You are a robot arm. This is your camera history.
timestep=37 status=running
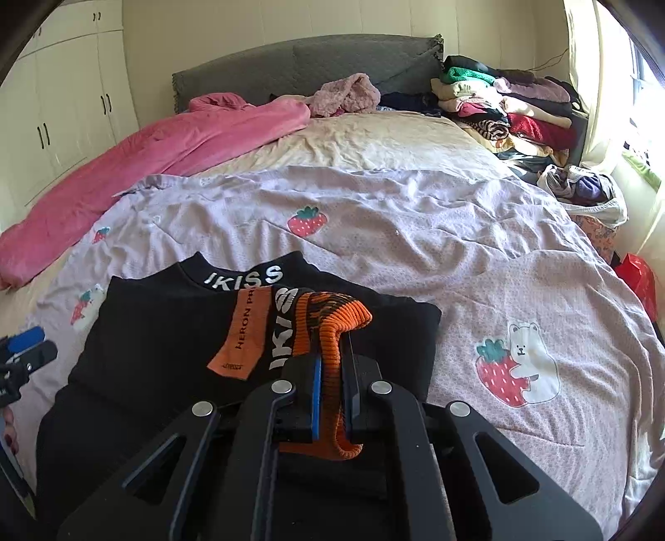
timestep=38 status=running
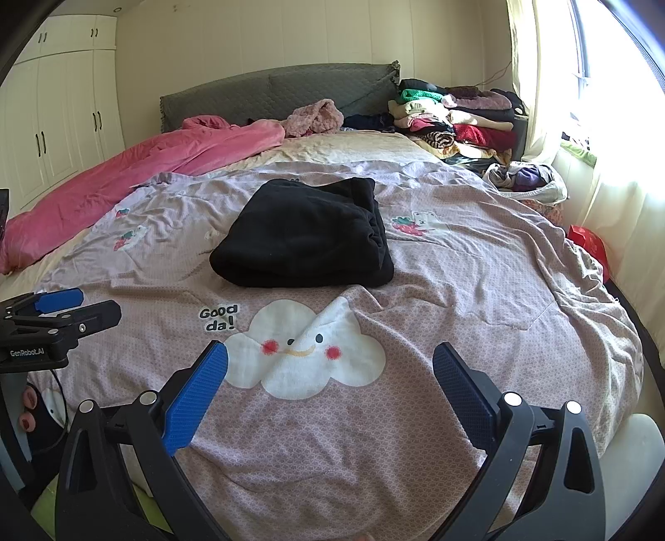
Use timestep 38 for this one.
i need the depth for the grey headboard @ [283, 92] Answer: 1672 millimeters
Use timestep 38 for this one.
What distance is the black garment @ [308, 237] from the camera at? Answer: 269 millimeters
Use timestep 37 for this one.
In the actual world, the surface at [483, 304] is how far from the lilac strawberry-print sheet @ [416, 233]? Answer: 119 millimeters
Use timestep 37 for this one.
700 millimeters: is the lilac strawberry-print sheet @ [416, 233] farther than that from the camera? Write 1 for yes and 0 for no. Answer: 0
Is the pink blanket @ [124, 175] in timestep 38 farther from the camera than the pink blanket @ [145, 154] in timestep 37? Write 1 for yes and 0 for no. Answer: 1
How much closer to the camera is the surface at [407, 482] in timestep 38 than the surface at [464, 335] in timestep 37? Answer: 77 millimeters
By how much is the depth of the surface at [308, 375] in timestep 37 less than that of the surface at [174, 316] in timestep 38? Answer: 156 millimeters
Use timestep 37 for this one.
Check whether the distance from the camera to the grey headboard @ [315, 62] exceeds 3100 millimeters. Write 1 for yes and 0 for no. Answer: 0
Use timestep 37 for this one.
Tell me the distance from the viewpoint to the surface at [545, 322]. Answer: 190 millimeters
